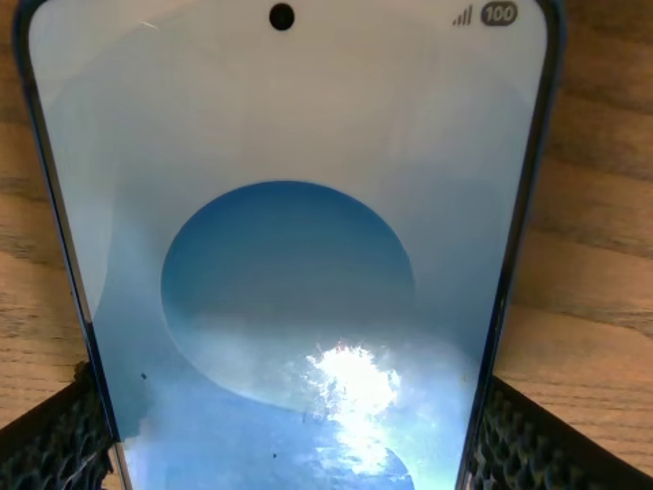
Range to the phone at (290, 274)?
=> 0.073 m
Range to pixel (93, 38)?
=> 0.057 m
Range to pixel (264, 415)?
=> 0.085 m
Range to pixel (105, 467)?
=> 0.089 m
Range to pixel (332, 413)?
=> 0.085 m
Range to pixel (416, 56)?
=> 0.060 m
